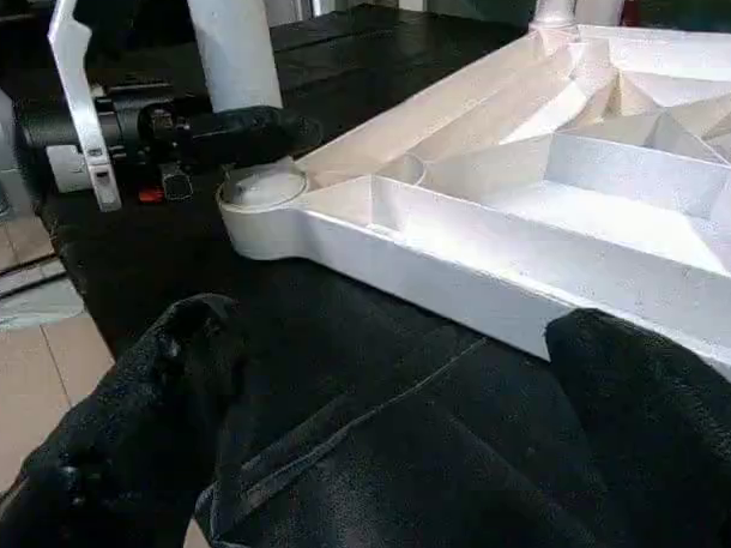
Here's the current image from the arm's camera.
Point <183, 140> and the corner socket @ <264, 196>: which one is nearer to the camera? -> Point <183, 140>.
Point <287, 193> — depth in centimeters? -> 28.2 cm.
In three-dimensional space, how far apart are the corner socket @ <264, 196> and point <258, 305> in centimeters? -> 6.4 cm.
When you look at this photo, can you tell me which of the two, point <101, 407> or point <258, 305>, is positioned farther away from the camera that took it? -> Point <258, 305>.
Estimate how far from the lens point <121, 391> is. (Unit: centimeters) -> 6.4 cm.
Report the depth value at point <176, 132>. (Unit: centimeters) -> 23.4 cm.
